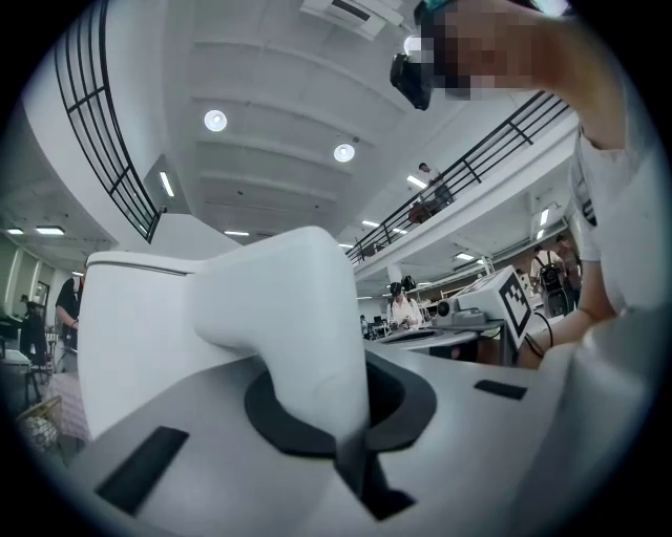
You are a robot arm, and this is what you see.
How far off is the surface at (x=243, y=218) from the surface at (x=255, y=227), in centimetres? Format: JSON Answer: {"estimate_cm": 66.2}
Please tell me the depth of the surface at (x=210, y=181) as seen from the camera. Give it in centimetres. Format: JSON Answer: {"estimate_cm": 374.7}
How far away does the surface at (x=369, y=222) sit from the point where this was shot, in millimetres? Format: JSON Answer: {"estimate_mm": 5811}
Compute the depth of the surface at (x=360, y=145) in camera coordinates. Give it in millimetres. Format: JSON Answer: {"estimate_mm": 3595}
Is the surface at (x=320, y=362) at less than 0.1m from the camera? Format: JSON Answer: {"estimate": true}
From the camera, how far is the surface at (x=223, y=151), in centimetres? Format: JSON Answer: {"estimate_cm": 309.3}
